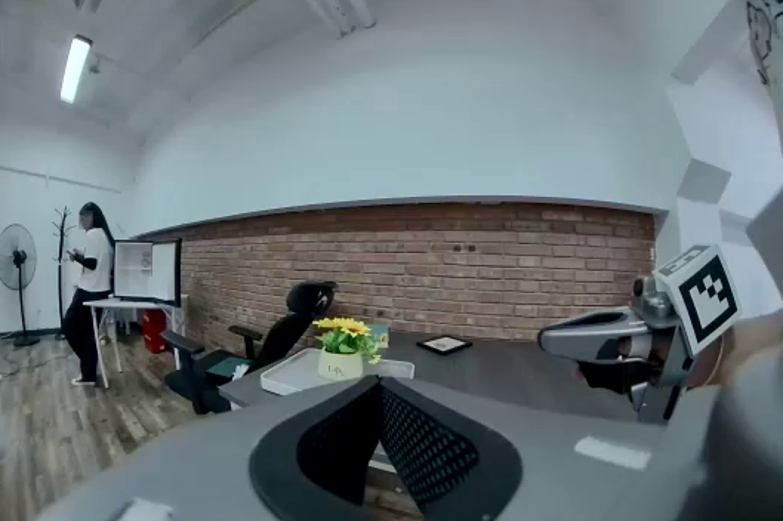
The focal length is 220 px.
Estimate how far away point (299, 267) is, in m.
1.337
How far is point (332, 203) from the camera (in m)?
1.134
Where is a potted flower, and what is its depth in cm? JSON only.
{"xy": [347, 344], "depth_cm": 57.4}
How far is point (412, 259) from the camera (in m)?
1.128
